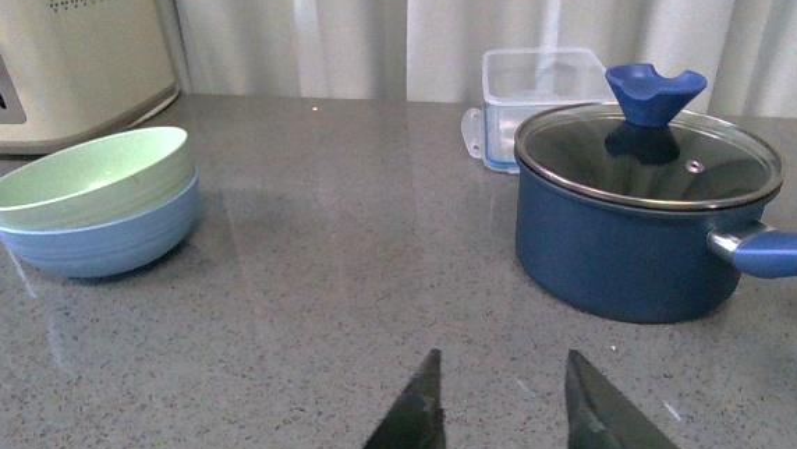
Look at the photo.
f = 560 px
How far is the fingertip position from the blue bowl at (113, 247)? Use a full sentence.
Answer:
Right now, the blue bowl is 32.4 cm from the gripper tips.
